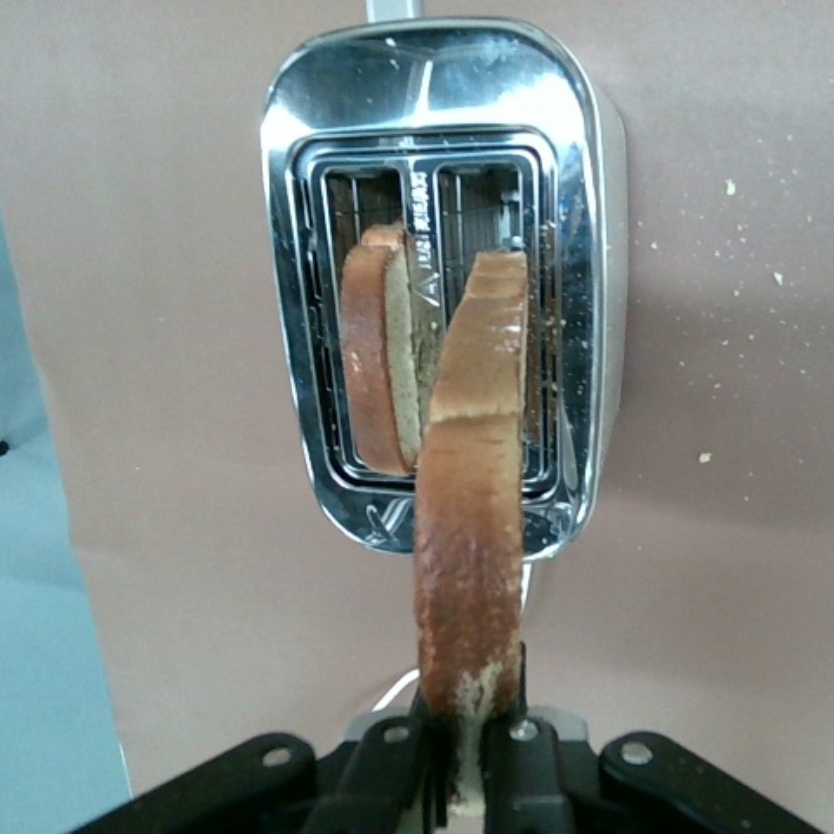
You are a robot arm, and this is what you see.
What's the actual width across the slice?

About 0.018 m

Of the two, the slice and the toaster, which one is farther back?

The toaster

